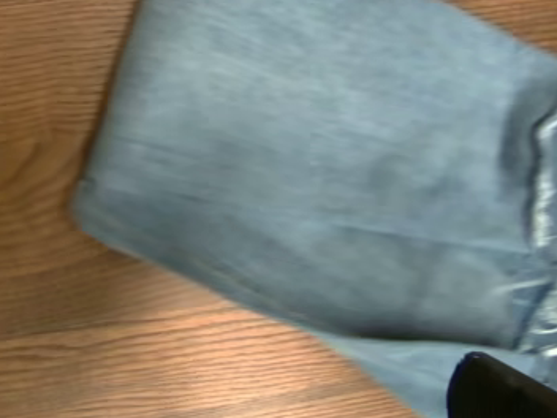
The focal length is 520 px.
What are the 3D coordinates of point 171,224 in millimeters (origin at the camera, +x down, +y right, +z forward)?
(10, -69, 327)

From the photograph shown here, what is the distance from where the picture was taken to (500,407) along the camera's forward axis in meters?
0.086

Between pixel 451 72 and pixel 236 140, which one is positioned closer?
pixel 236 140

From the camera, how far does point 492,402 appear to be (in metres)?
0.088

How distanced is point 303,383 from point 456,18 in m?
0.269

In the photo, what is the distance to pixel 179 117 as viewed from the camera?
31.8 centimetres

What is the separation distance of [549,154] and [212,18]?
25.6 cm

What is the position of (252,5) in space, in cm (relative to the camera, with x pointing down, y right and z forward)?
(-12.8, -1.7, 31.8)

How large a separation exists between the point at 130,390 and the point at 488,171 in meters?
0.288

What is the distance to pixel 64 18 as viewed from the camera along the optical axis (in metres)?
0.290

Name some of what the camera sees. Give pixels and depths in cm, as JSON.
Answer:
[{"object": "frayed hem", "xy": [543, 220], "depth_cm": 39.6}]

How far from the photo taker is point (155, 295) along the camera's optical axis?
1.088 ft

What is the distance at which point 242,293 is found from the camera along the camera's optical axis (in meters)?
0.347

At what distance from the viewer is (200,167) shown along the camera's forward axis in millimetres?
326

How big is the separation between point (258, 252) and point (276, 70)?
11.9 centimetres

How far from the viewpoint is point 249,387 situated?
1.178 ft
